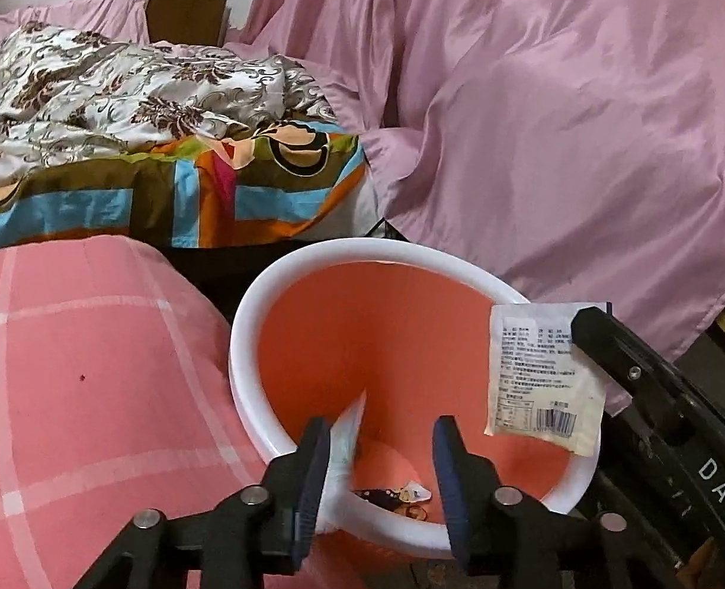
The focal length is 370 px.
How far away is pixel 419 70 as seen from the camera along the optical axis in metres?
0.851

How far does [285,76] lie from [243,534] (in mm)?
1132

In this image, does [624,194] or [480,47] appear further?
[480,47]

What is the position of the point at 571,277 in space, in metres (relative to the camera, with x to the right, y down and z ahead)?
(0.288, -0.030, 0.445)

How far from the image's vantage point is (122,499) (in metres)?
0.093

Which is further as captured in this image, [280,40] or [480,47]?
[280,40]

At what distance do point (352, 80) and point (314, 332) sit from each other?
99.8 centimetres

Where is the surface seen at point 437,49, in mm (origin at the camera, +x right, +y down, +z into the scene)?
(170, -598, 719)

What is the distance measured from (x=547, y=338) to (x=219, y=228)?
21.19 inches

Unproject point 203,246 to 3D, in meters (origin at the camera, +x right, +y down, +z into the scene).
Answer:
(-0.260, -0.083, 0.554)

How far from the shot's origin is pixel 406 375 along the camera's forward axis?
1.245 feet

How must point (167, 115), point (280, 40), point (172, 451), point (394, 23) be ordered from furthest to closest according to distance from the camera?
1. point (280, 40)
2. point (394, 23)
3. point (167, 115)
4. point (172, 451)

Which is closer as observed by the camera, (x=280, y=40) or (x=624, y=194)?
(x=624, y=194)

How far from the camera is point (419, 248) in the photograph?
1.156 feet

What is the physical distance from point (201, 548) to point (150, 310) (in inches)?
6.25

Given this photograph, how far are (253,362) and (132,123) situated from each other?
0.643m

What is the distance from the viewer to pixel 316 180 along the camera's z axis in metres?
0.645

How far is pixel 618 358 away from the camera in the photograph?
0.360 ft

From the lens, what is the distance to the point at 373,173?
0.674 meters

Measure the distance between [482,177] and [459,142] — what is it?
74 mm

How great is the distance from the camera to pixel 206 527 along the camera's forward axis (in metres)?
0.066

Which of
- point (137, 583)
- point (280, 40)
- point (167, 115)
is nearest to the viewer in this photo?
point (137, 583)

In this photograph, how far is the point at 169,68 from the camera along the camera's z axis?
0.717 meters
